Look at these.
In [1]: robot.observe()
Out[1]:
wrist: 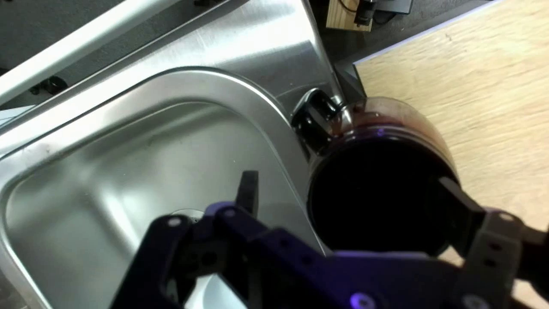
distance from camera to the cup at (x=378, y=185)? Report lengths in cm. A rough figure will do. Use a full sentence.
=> Along the camera's viewing axis, the cup at (x=378, y=185) is 19 cm out.
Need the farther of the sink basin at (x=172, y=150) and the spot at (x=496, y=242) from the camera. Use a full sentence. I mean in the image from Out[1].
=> Looking at the sink basin at (x=172, y=150) and the spot at (x=496, y=242), the one further back is the sink basin at (x=172, y=150).
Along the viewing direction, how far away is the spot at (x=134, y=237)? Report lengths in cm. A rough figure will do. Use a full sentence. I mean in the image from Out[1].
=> The camera is separated from the spot at (x=134, y=237) by 53 cm.
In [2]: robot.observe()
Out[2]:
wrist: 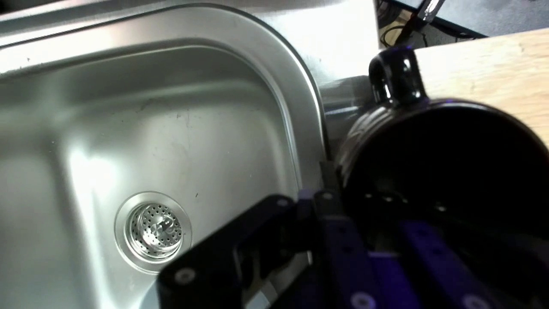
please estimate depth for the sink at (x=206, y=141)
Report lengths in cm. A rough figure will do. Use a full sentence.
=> From the lens, the sink at (x=206, y=141) is about 42 cm away.
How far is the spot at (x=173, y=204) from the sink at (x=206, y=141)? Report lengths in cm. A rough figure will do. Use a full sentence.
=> A straight line from the spot at (x=173, y=204) to the sink at (x=206, y=141) would be 11 cm long.
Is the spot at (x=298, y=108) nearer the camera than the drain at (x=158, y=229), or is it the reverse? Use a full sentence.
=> Of the drain at (x=158, y=229) and the spot at (x=298, y=108), the one nearer the lens is the spot at (x=298, y=108).
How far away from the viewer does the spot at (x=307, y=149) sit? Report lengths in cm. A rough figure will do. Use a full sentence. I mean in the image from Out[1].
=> The range from the camera to the spot at (x=307, y=149) is 28 cm.
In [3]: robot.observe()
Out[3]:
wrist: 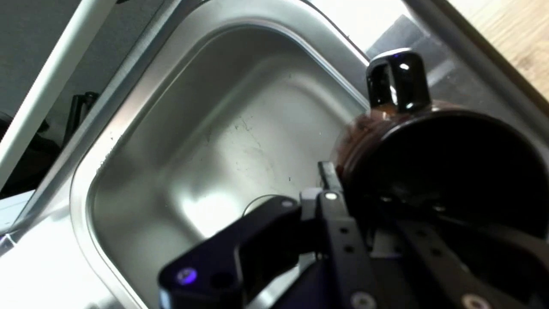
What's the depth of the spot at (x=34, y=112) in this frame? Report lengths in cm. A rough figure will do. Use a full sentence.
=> The spot at (x=34, y=112) appears at a camera distance of 29 cm.
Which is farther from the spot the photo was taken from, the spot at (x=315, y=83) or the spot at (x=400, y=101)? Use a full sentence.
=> Given the spot at (x=315, y=83) and the spot at (x=400, y=101), the farther one from the lens is the spot at (x=315, y=83).
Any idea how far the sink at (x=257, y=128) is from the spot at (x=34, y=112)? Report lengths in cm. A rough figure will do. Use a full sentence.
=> The real-world distance between the sink at (x=257, y=128) and the spot at (x=34, y=112) is approximately 26 cm.
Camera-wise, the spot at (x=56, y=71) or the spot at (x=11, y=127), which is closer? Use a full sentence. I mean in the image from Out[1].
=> When the spot at (x=56, y=71) and the spot at (x=11, y=127) are compared by distance to the camera, the closer is the spot at (x=56, y=71).
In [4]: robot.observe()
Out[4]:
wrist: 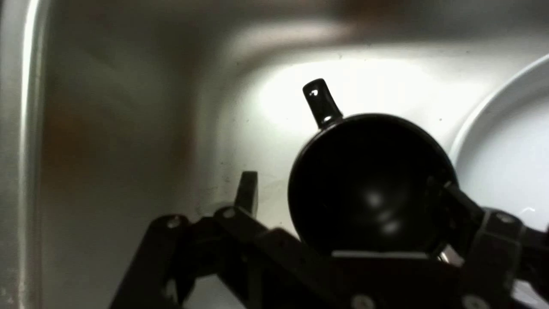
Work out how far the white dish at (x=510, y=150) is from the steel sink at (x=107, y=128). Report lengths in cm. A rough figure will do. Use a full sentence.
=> The white dish at (x=510, y=150) and the steel sink at (x=107, y=128) sit about 30 cm from each other.
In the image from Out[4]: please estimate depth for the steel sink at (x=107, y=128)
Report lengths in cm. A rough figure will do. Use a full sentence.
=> Relative to the camera, the steel sink at (x=107, y=128) sits at a depth of 22 cm.
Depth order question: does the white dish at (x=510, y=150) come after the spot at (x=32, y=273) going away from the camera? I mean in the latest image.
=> Yes
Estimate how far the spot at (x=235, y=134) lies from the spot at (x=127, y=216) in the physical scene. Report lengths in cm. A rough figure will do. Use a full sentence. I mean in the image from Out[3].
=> The distance of the spot at (x=127, y=216) from the spot at (x=235, y=134) is about 19 cm.
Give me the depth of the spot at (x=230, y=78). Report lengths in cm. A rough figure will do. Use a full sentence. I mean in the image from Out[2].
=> The spot at (x=230, y=78) lies at roughly 37 cm from the camera.
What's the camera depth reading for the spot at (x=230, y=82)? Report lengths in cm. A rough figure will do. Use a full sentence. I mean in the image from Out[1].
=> Seen from the camera, the spot at (x=230, y=82) lies at a depth of 27 cm.
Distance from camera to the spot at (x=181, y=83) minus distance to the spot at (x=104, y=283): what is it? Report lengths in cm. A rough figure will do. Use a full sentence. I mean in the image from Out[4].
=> How much farther the spot at (x=181, y=83) is than the spot at (x=104, y=283) from the camera: 5 cm.
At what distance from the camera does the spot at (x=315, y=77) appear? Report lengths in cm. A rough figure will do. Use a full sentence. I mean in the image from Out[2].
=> The range from the camera to the spot at (x=315, y=77) is 25 cm.
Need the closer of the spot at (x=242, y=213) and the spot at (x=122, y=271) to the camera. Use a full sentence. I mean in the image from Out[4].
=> Measured from the camera, the closer of the spot at (x=242, y=213) and the spot at (x=122, y=271) is the spot at (x=242, y=213).
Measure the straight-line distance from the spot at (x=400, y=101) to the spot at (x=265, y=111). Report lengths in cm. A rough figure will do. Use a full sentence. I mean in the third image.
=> The distance from the spot at (x=400, y=101) to the spot at (x=265, y=111) is 30 cm.
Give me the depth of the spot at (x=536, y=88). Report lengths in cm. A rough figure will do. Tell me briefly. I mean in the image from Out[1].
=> The depth of the spot at (x=536, y=88) is 24 cm.
